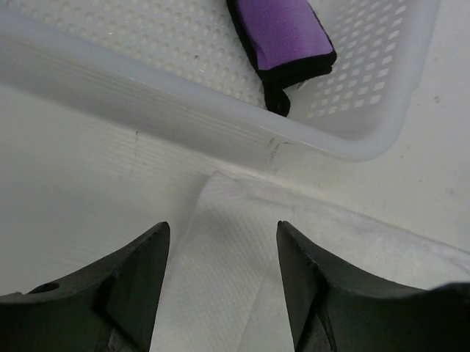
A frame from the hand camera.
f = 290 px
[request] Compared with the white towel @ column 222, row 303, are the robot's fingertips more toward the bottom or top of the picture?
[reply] top
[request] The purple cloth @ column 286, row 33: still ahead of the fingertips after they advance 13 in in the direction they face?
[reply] no
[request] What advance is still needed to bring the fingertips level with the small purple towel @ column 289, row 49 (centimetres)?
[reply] 14.5 cm
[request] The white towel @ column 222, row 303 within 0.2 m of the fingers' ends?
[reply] yes
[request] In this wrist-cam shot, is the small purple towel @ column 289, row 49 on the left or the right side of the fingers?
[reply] right
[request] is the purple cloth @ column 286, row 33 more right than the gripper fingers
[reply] yes
